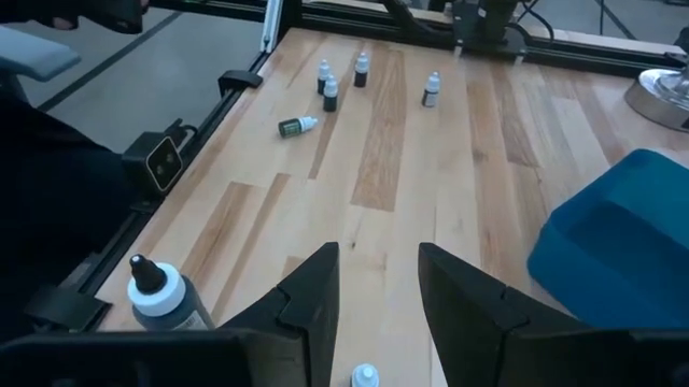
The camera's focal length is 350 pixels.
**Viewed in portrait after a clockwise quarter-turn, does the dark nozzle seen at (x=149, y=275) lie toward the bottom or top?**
Top.

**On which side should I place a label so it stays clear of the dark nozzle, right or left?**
Right.

